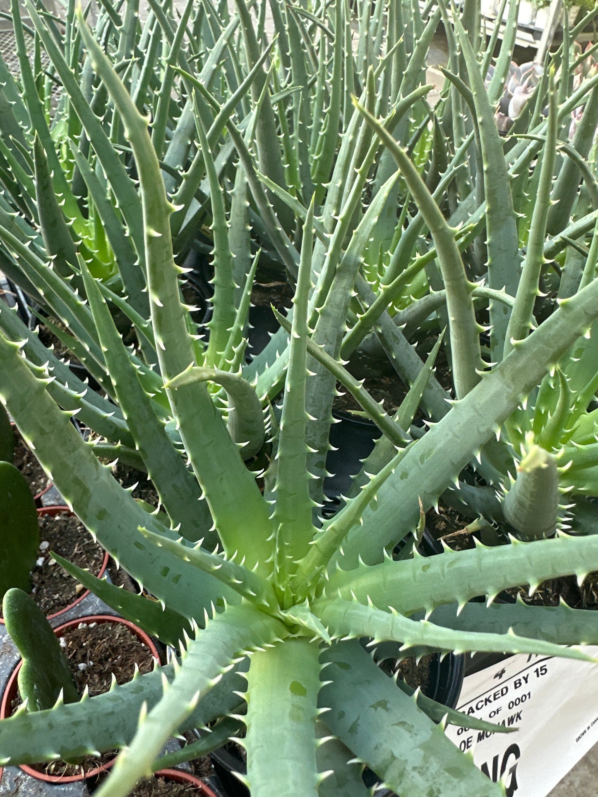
Between the spiny aloe leaf at pixel (181, 355) and the black plastic nursery pot at pixel (347, 450), the object deeper in the scene is the black plastic nursery pot.
